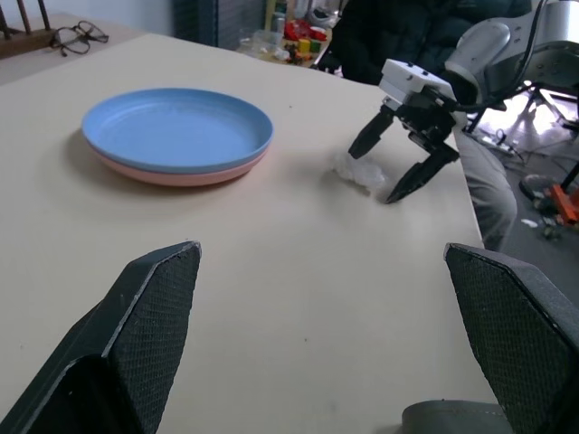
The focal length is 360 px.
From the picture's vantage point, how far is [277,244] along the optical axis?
294 millimetres

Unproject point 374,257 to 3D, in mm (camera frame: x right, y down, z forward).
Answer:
(74, 31, 301)

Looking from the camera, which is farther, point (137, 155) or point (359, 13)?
point (359, 13)

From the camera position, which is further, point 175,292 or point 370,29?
point 370,29

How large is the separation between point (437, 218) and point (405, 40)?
835 mm

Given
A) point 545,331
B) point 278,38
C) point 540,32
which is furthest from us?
point 278,38

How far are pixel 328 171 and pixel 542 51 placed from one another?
0.224 meters

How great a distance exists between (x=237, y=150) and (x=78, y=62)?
0.354 meters

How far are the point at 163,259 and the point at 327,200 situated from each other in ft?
0.932

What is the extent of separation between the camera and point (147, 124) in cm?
39.8

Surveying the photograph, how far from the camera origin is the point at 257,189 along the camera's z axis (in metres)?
0.350

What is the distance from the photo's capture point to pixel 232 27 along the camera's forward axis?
1.158 m

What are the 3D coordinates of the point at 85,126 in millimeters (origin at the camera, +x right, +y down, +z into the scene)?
(-195, -92, 340)

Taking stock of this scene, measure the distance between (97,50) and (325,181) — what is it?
0.488m

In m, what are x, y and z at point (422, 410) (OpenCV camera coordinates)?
(0.070, 0.099, 0.183)

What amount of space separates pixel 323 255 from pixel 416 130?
0.164m

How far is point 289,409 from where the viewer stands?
0.635 feet

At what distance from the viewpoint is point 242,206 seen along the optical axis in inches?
12.81

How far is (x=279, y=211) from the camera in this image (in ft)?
1.081

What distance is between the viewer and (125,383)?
0.061 m

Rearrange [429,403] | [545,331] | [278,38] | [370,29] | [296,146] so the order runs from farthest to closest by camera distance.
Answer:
[278,38] → [370,29] → [296,146] → [429,403] → [545,331]

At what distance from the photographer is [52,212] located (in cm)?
28.5

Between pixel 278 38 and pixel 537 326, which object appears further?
pixel 278 38
